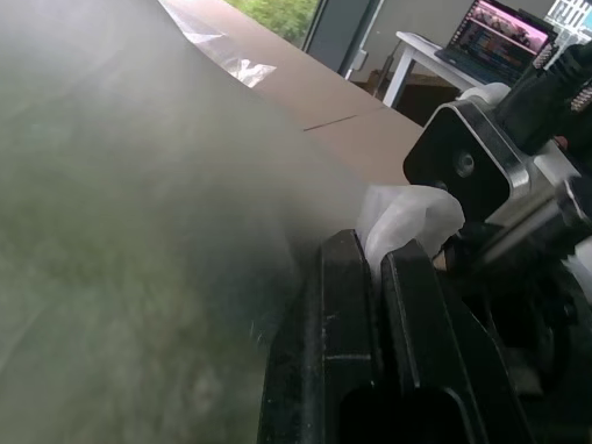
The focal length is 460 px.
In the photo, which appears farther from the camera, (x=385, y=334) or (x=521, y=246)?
(x=521, y=246)

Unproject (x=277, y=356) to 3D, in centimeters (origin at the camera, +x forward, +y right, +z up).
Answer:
(6.6, -0.3, -1.9)

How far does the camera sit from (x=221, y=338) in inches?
3.20

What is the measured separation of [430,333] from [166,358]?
0.141 feet

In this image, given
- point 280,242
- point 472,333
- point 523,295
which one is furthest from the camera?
point 523,295

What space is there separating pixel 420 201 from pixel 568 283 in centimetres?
5.8

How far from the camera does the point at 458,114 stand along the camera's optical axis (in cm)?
14.2

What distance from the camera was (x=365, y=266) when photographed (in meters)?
0.076

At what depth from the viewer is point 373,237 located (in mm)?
82

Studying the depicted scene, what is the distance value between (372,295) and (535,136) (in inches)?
3.40

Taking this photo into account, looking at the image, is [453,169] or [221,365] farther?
[453,169]

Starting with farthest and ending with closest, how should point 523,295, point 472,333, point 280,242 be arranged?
point 523,295
point 280,242
point 472,333

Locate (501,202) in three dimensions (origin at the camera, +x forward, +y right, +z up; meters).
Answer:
(0.128, 0.059, 0.005)

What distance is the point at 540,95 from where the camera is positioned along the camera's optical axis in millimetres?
122

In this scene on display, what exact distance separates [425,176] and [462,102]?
0.088 feet

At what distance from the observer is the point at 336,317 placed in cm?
6.6

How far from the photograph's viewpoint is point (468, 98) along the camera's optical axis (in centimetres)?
14.6

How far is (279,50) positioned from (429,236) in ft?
2.263

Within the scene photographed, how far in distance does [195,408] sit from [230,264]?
2.5cm

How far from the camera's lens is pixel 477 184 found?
136 mm

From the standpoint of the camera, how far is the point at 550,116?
122 mm

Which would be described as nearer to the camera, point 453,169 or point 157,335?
point 157,335

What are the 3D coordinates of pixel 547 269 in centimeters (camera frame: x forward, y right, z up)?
(11.7, 6.6, -1.2)
